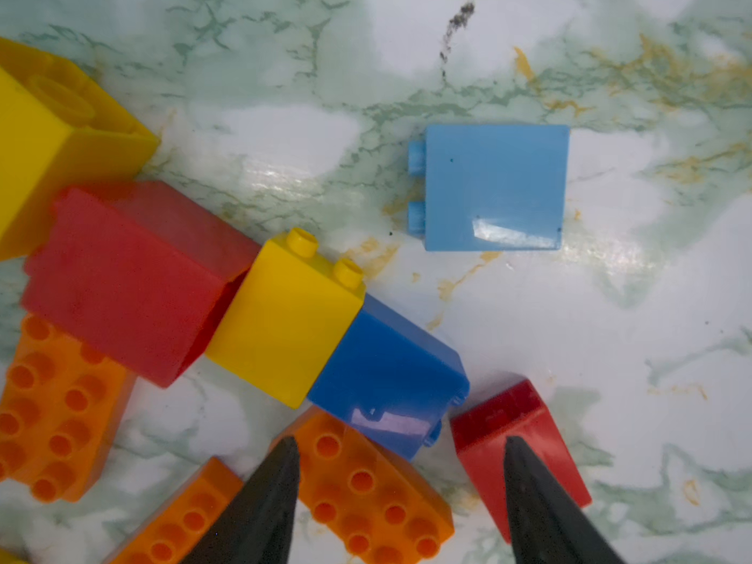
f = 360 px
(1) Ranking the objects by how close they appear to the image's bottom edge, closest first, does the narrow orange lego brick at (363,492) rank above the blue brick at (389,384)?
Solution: Yes
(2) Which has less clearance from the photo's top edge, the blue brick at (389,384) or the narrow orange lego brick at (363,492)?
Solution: The blue brick
